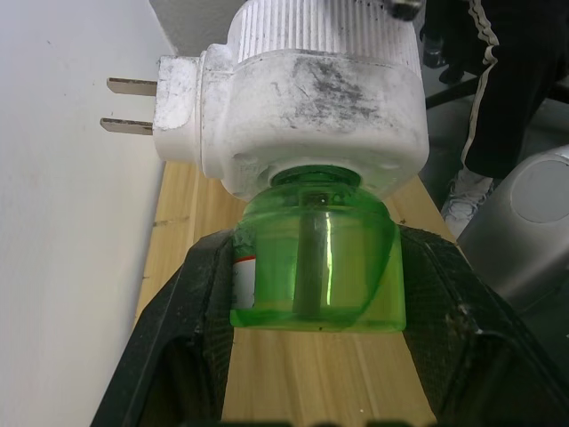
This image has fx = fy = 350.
Q1. Point (311, 219) — depth? Round it.
A1. 7 centimeters

Q2. Measure the straight-line distance from point (372, 266) to point (354, 76). Round it.
A2. 4 centimeters

Q3. For point (400, 101) and point (541, 193), which is farther from the camera?
A3. point (541, 193)

Q4. If I'm looking through this camera, how far away is point (372, 266)? Round it.
A4. 7 centimeters

Q5. How far does point (541, 193) sit from point (311, 219)? Round it.
A5. 33 centimeters

Q6. Depth estimate for point (309, 82), please. Round it.
A6. 7 centimeters

Q7. I need the actual distance from point (400, 101) to point (309, 82), not the on-screen one. Round it.
A7. 2 centimeters

Q8. what is distance of point (289, 19) to the camera
Round it.
A8. 7 centimeters

